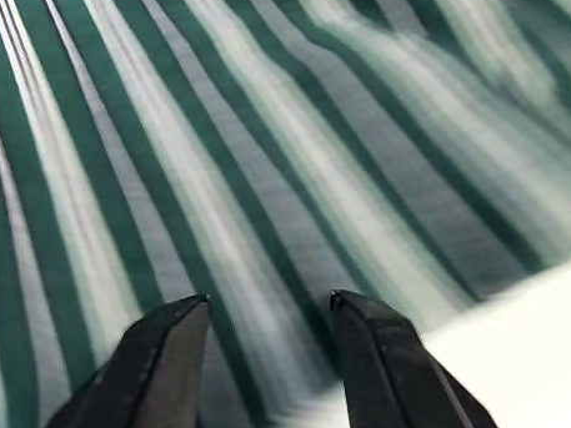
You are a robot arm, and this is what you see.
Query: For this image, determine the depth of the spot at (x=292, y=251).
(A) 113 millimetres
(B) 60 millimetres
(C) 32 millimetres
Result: (A) 113 millimetres
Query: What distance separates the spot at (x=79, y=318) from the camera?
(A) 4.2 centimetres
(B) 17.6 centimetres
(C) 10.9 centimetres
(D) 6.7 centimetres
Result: (C) 10.9 centimetres
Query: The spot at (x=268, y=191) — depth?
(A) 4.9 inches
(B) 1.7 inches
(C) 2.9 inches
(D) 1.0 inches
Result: (A) 4.9 inches
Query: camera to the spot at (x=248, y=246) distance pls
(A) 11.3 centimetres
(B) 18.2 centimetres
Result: (A) 11.3 centimetres
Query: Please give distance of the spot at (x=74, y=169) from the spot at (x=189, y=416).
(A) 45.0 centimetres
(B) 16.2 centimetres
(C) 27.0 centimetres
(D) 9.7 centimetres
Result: (D) 9.7 centimetres
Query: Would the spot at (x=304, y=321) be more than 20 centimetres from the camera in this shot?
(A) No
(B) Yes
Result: (A) No
